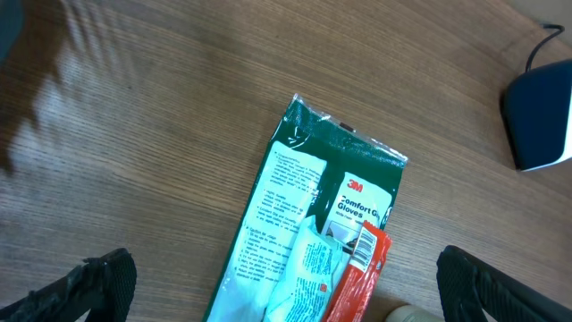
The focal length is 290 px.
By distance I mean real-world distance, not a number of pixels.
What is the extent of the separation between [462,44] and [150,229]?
0.41 metres

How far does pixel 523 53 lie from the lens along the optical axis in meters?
0.40

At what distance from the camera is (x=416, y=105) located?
1.069ft

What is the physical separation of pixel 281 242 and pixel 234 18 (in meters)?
0.21

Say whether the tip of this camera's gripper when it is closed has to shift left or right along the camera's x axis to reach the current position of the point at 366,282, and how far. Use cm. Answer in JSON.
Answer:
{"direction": "right", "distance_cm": 6.7}

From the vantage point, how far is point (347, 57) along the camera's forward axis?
0.30 metres

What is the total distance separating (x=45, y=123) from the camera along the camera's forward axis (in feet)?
0.69

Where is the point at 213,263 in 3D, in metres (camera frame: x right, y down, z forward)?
(-0.059, 0.082, 0.233)

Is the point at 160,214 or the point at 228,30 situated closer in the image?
the point at 160,214

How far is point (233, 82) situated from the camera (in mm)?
259

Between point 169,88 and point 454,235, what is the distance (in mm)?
328

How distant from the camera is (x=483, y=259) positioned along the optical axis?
1.080ft

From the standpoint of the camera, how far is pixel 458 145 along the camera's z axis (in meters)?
0.34

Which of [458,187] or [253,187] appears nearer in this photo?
[253,187]

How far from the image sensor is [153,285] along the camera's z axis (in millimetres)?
218

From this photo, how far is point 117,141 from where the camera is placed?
0.22 m

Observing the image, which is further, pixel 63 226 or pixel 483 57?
pixel 483 57

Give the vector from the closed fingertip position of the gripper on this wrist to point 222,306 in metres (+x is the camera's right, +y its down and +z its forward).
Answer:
(-0.048, 0.075, 0.122)

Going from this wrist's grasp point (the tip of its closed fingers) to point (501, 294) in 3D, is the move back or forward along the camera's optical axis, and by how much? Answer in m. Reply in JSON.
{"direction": "back", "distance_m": 0.028}

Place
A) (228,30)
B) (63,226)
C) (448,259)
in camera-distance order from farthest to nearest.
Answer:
(228,30)
(63,226)
(448,259)

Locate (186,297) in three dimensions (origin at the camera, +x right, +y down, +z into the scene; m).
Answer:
(-0.078, 0.105, 0.224)

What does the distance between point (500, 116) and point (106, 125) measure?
442 mm

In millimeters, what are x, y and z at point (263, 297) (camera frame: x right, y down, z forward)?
(-19, 107, 229)

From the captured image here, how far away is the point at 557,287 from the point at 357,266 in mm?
319

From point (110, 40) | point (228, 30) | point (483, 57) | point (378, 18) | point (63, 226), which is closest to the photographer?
point (63, 226)

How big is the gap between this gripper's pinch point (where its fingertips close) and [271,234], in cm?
14.6

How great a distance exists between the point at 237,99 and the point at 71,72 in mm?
127
